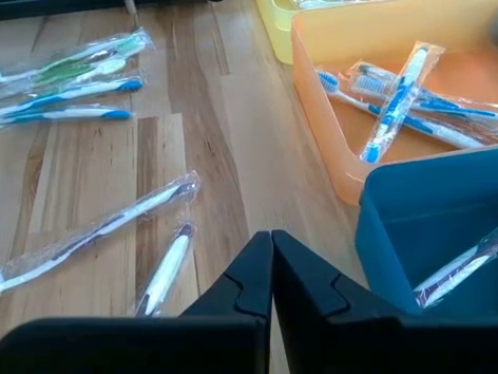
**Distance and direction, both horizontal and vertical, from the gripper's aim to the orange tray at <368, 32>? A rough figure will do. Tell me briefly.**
Shift it 12 centimeters right and 8 centimeters up.

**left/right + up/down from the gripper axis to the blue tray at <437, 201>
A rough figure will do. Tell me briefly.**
Move the gripper 13 centimeters right and 5 centimeters down.

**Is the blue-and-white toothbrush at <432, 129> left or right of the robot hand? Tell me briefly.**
Right, I think.

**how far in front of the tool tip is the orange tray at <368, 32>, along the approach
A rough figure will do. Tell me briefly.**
The orange tray at <368, 32> is 28 centimeters ahead.

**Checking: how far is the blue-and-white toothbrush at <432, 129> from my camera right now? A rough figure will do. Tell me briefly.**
Around 30 centimeters.

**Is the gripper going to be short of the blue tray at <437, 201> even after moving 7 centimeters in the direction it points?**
yes

